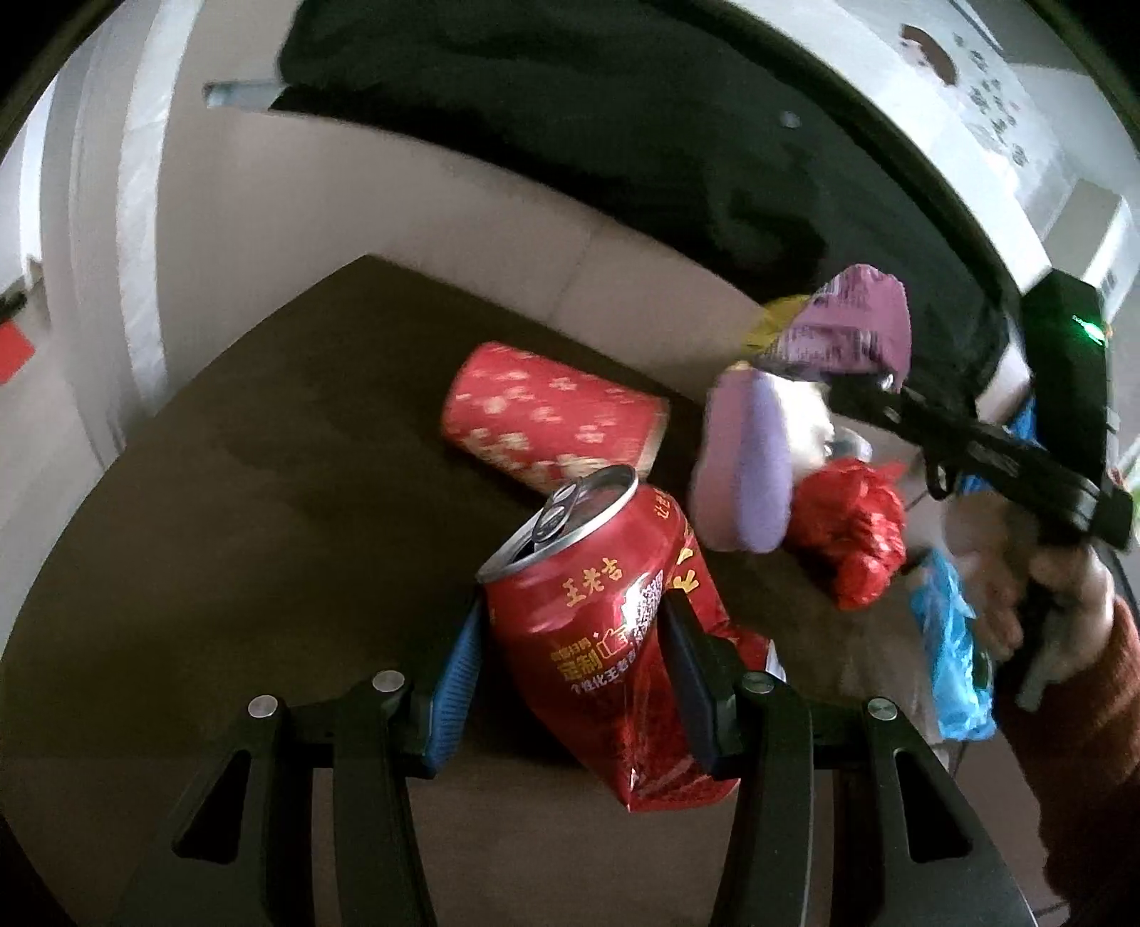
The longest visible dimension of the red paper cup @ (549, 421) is 84 mm.
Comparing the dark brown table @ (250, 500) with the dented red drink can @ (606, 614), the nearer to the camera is the dented red drink can.
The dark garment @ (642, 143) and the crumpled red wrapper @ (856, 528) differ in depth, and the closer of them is the dark garment.
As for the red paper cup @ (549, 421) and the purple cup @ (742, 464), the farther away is the purple cup.
